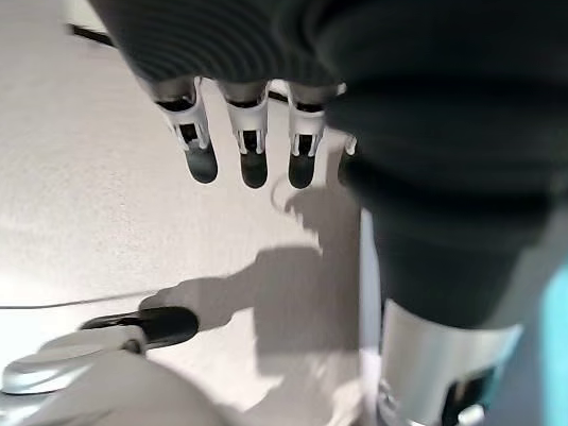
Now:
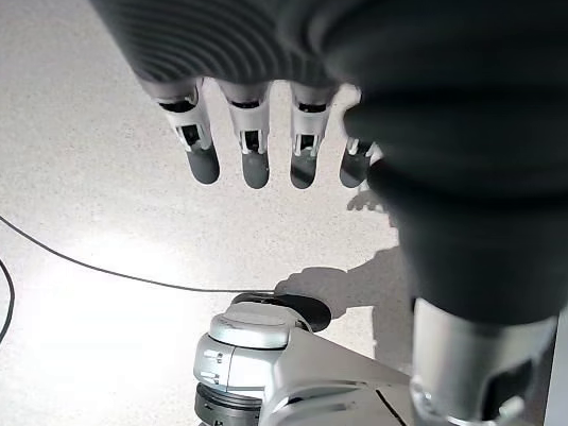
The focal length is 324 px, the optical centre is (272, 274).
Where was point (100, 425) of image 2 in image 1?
out of view
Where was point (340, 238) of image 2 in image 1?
[212, 246]
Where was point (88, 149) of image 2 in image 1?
out of view
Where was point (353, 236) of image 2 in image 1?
[225, 243]
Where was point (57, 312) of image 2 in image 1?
out of view
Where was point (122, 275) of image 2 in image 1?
out of view
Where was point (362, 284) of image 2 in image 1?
[238, 291]
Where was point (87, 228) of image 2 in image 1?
out of view
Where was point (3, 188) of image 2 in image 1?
out of view
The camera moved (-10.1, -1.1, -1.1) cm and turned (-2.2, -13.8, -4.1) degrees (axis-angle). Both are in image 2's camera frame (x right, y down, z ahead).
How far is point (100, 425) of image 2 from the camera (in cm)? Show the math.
Same point in image 1: out of view, so can't triangulate
Depth by eye ≈ 62.0 cm
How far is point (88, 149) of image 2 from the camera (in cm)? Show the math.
Same point in image 1: out of view, so can't triangulate
Depth by eye ≈ 63.3 cm
